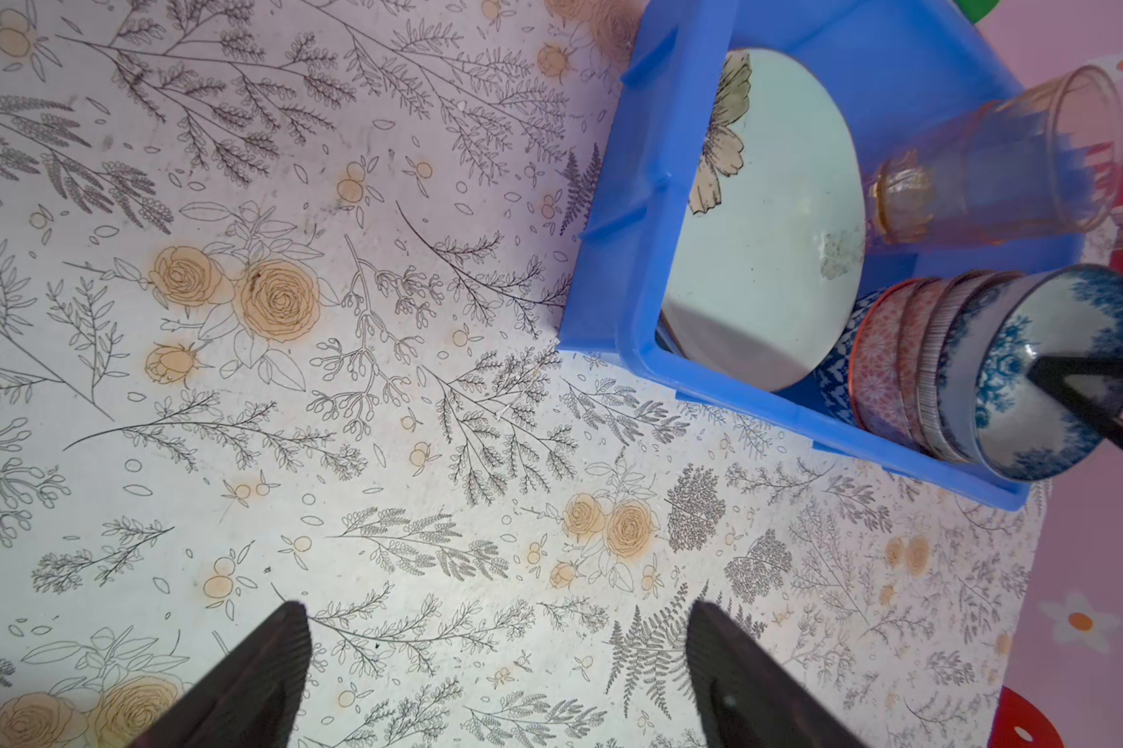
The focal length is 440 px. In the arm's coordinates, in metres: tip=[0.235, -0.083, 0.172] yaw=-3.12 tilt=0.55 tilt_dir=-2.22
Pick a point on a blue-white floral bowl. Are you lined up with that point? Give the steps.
Blue-white floral bowl: at (995, 433)
Spot straight below the gripper: (389, 460)
Gap right in the picture ≈ 0.317 m
Gap up in the picture ≈ 0.015 m
Picture right, in the arm's axes = (cos(yaw), sin(yaw)) = (cos(-3.12), sin(-3.12)) = (-1.000, -0.022)
Picture up, in the arm's axes = (-sin(yaw), cos(yaw)) = (0.022, -1.000)
Move = gap right * picture right + gap up * picture up = 0.317 * (-1.000, -0.022) + 0.015 * (0.022, -1.000) = (-0.317, -0.022) m
New position = tip + move = (0.235, -0.083) + (-0.317, -0.022) = (-0.082, -0.105) m
Distance to move = sqrt((-0.317)^2 + (-0.022)^2) = 0.318 m
Lined up (within 0.02 m)? 0.318 >= 0.02, so no
